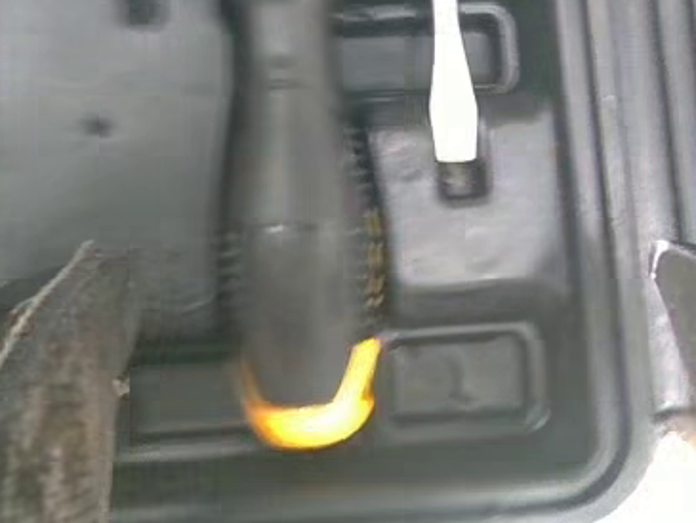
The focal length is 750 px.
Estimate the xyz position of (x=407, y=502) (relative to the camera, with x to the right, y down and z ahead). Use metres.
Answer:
(0.009, 0.037, 0.119)

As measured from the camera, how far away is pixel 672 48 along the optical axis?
11.8 cm

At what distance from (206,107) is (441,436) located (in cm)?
6.6

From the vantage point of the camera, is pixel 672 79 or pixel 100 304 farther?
pixel 672 79

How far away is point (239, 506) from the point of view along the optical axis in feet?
0.387

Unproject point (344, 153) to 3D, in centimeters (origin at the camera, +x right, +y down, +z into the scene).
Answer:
(-0.1, -1.7, 11.7)

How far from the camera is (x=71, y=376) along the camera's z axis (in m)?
0.076

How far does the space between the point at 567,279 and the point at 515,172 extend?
19 millimetres

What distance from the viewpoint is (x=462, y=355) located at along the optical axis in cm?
12.6

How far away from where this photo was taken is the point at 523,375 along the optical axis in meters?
0.126

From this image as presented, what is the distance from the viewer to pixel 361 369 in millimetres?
116

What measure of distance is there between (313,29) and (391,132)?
0.068ft

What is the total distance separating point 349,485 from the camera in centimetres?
12.0

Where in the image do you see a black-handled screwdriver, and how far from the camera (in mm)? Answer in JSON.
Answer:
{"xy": [286, 207], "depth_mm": 111}

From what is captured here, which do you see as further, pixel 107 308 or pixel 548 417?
pixel 548 417

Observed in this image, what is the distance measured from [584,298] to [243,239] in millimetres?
54

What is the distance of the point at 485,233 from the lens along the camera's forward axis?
0.396 feet
